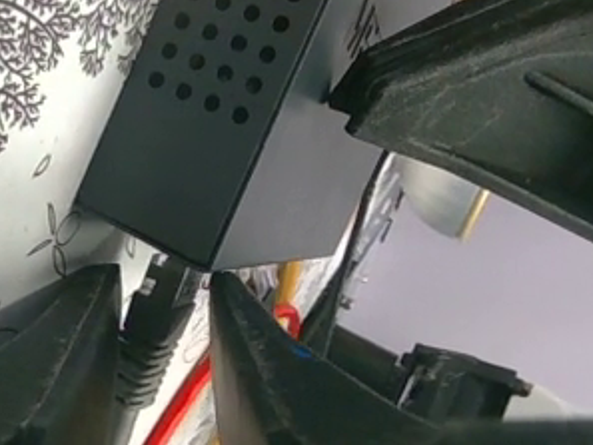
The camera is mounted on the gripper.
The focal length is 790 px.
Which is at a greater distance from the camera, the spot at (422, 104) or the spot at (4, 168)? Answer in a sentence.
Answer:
From the camera's viewpoint, the farther of the spot at (422, 104) and the spot at (4, 168) is the spot at (422, 104).
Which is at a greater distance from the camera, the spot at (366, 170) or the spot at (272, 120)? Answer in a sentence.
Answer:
From the camera's viewpoint, the farther of the spot at (366, 170) and the spot at (272, 120) is the spot at (366, 170).
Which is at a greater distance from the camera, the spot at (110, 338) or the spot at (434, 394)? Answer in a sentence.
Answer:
From the camera's viewpoint, the farther of the spot at (110, 338) and the spot at (434, 394) is the spot at (434, 394).
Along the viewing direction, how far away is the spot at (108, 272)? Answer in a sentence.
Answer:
The camera is separated from the spot at (108, 272) by 5.2 inches.
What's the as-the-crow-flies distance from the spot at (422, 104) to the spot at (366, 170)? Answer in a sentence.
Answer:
The real-world distance between the spot at (422, 104) and the spot at (366, 170) is approximately 3.3 inches.
